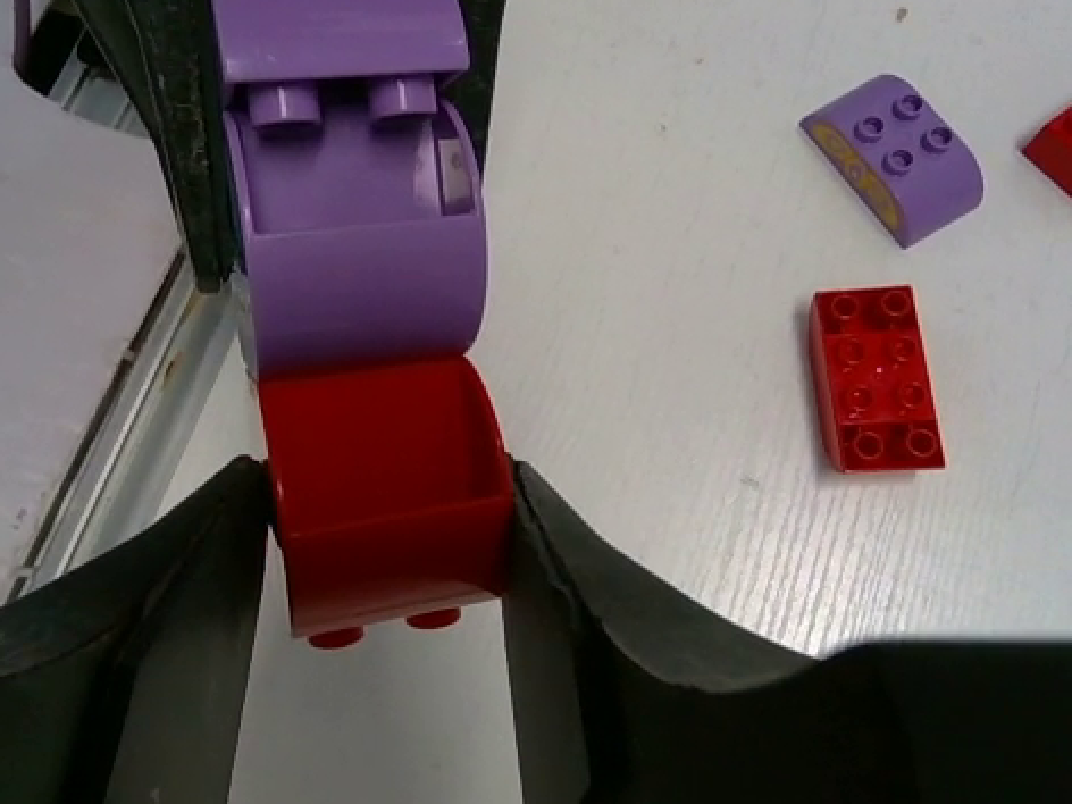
If you spun the picture half a turn, which of the loose purple brick at pixel (893, 160) or the flat red brick at pixel (877, 378) would sit higher in the frame?
A. the flat red brick
B. the loose purple brick
Answer: A.
If this photo were flipped top-to-bottom, on which side would the loose purple brick at pixel (893, 160) appear, right or left?
A. right
B. left
Answer: A.
